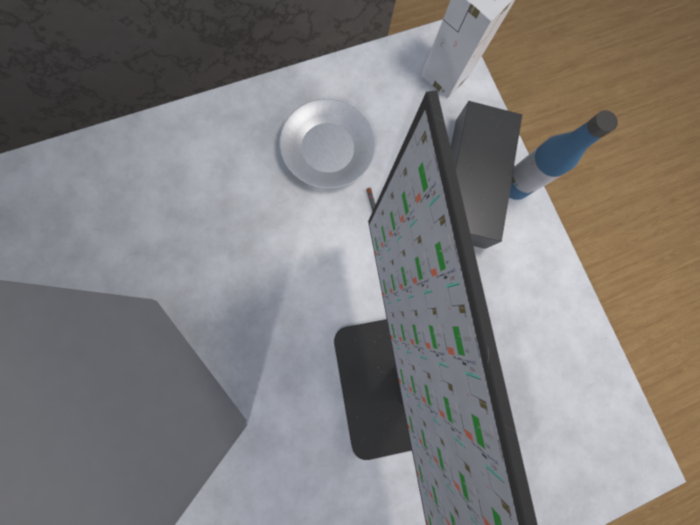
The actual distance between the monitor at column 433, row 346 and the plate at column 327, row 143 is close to 48.5 cm.
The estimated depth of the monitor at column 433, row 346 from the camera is 32.5 cm.
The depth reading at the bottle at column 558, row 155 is 54.9 cm.
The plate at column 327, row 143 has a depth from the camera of 68.9 cm.
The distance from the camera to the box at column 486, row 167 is 63.7 cm.
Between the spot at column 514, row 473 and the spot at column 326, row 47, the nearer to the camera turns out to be the spot at column 514, row 473.
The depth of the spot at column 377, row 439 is 60.7 cm.
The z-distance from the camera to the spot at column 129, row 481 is 29.3 cm.
